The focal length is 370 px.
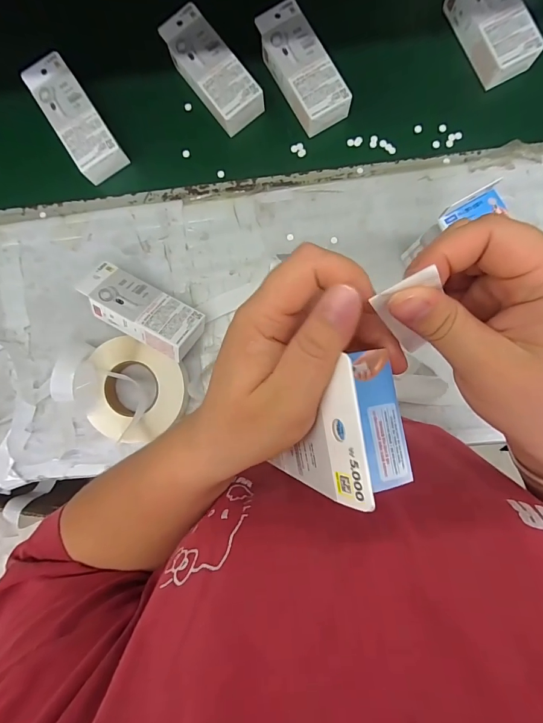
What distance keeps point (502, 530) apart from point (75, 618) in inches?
9.09

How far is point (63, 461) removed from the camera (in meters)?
0.57

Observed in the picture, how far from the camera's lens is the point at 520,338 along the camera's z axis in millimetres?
153

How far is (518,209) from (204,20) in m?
0.54

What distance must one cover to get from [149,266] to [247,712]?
1.794 feet

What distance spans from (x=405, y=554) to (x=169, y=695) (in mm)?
121

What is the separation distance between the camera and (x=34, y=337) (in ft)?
1.94

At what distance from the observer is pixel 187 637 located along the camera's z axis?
0.554 ft

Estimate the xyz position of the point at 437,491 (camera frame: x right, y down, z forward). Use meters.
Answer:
(0.097, 0.076, 0.217)

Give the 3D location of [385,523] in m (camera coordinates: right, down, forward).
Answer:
(0.061, 0.088, 0.199)

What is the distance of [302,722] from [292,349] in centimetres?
14.5

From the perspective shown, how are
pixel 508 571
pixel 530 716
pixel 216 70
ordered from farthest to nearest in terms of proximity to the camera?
pixel 216 70 → pixel 508 571 → pixel 530 716

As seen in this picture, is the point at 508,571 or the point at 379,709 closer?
the point at 379,709

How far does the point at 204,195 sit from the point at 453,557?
22.49 inches

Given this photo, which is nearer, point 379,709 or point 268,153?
point 379,709

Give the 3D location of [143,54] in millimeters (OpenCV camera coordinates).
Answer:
(-195, -471, 567)

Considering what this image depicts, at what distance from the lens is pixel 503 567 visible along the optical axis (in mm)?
172

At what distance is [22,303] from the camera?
1.949ft

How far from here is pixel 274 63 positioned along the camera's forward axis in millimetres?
555

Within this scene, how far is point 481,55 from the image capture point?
1.793ft

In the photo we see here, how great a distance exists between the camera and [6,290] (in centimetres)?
59.6

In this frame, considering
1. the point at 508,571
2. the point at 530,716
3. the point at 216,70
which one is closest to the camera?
the point at 530,716
